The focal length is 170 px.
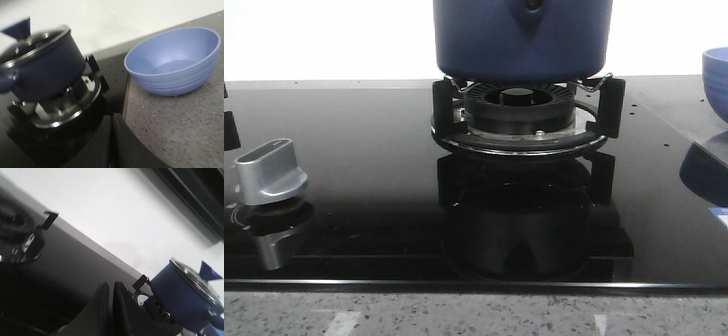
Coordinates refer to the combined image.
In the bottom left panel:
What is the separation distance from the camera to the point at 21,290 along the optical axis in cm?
25.3

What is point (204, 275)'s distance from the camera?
1.318 ft

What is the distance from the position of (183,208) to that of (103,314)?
63.2 centimetres

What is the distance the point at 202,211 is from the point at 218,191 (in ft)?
0.307

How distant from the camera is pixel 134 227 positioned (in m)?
0.634

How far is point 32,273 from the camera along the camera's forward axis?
293 mm

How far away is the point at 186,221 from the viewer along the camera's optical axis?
0.648 m

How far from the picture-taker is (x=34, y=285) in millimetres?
278

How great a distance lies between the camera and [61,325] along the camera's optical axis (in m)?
0.251

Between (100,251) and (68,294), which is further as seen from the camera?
(100,251)

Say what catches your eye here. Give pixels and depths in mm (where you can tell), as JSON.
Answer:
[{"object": "glass lid", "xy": [196, 278]}, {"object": "pot", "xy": [182, 298], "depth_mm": 357}]

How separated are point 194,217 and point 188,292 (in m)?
0.384

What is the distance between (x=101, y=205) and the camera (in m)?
0.585

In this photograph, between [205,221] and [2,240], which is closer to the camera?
[2,240]

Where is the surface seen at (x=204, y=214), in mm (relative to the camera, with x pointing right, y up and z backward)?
(303, 102, -572)

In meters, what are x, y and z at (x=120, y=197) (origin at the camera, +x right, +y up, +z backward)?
(0.027, 0.160, -0.580)

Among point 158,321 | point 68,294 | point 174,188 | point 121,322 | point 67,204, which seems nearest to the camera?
point 121,322

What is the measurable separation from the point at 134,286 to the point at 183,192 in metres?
0.322
